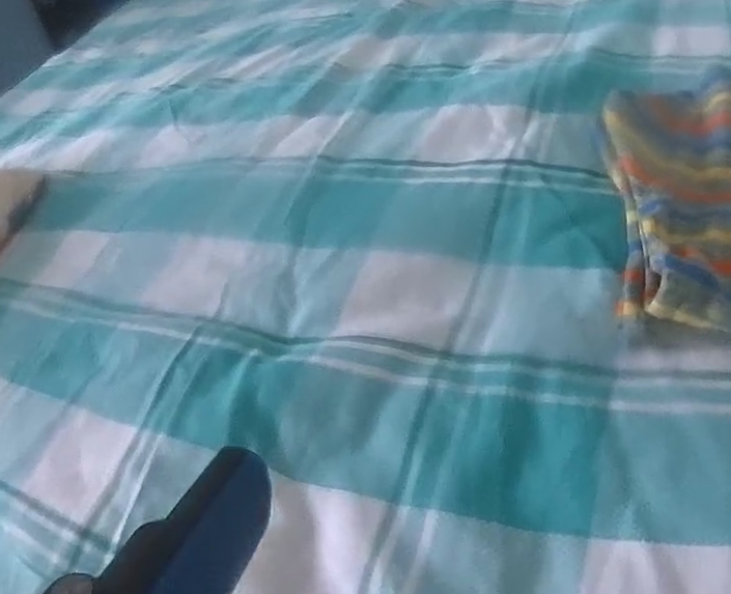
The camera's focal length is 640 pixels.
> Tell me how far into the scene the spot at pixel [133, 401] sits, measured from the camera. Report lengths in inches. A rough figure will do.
It's roughly 15 in from the lens.
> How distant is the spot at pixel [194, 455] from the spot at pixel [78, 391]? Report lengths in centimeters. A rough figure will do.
About 13 cm apart.
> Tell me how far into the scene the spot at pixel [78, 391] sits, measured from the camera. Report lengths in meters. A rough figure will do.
It's roughly 0.41 m from the lens.
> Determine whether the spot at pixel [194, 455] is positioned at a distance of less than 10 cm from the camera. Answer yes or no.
No
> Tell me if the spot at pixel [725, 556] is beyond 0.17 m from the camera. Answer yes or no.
Yes
